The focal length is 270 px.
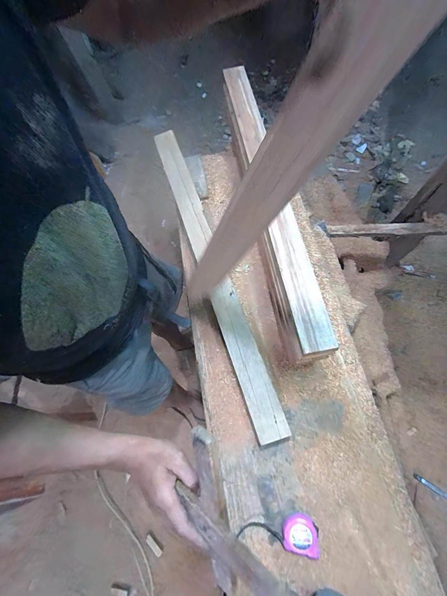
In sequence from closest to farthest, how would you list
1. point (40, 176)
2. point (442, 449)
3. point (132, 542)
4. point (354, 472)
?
point (40, 176) → point (354, 472) → point (132, 542) → point (442, 449)

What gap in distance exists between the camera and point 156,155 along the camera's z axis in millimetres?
1783

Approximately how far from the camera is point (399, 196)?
1.73m

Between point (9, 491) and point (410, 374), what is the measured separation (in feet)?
6.25

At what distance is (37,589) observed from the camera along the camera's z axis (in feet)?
3.57

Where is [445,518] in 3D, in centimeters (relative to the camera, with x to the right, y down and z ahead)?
(102.0, 101.1, 123.3)

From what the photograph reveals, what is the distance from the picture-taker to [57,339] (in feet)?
1.06

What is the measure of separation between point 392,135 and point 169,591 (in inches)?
108.95

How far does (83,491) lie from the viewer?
1185mm

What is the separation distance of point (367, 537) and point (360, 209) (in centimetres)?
162.4

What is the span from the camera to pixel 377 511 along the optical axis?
576 millimetres

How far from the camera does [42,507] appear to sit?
3.864ft

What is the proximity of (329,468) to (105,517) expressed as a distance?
3.464ft

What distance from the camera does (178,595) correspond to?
1.02 meters

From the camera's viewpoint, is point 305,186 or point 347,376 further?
point 305,186

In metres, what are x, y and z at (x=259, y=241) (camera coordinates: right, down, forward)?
(0.107, -0.169, 0.804)

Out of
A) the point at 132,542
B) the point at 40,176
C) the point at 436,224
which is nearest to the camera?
the point at 40,176

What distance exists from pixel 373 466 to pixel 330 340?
31.4 centimetres

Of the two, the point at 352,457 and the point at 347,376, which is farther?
the point at 347,376

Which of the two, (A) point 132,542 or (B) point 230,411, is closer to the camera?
(B) point 230,411

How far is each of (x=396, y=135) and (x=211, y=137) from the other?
49.87 inches

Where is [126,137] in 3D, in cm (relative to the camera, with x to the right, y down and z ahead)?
(-64.2, -106.4, 178.4)

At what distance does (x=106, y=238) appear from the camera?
0.33 m
